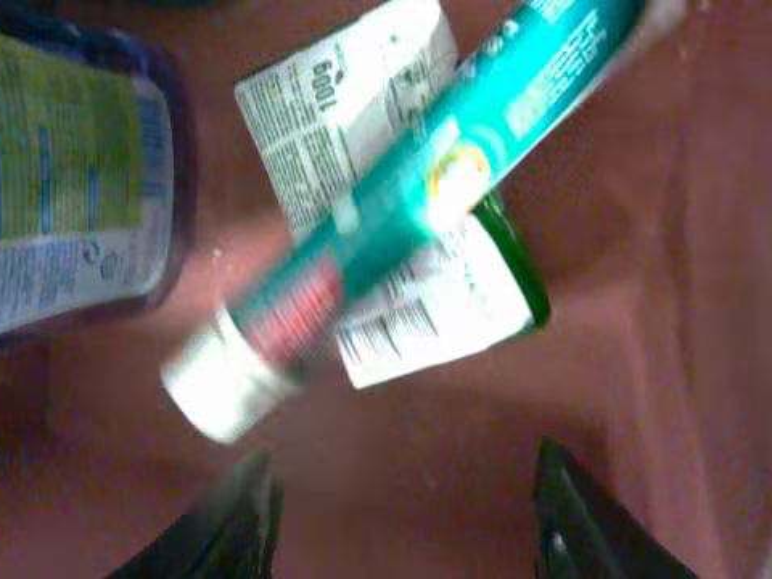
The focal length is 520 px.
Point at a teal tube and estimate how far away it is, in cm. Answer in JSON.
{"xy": [533, 73], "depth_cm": 10.4}
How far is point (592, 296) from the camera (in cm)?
15.2
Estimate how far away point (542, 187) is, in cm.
15.0
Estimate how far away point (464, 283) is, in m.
0.12
